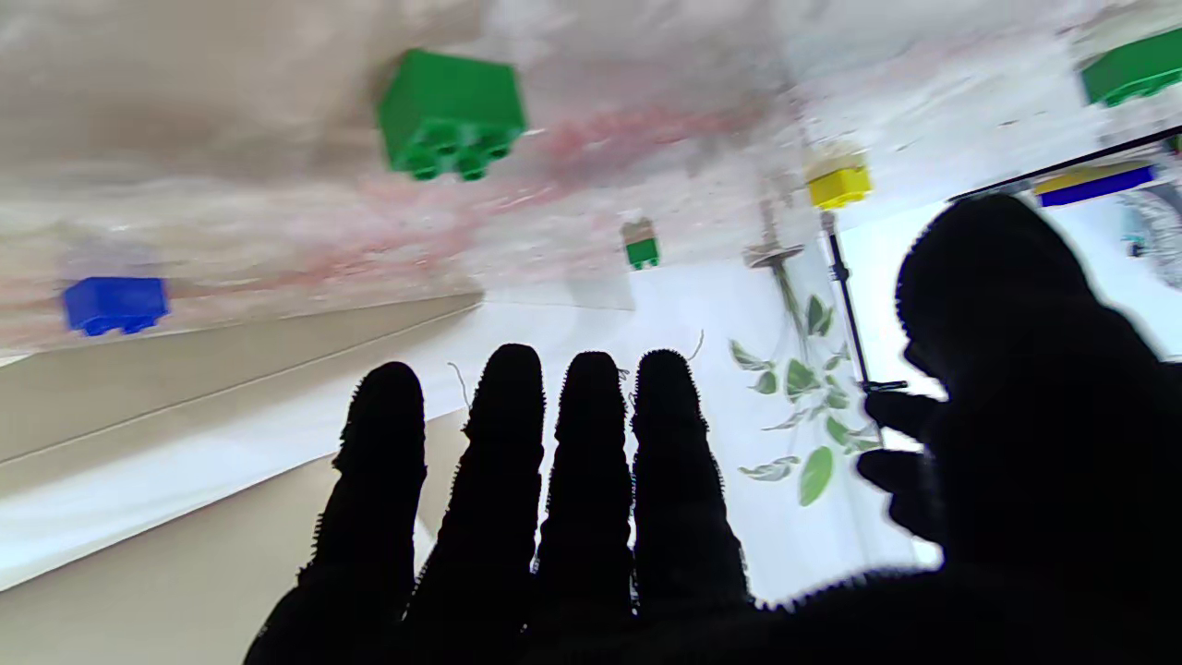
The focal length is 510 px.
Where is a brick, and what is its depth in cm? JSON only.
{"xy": [450, 114], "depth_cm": 13.0}
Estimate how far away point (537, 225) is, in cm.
34.3
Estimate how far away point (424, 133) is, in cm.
13.1
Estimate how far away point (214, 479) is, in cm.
38.2
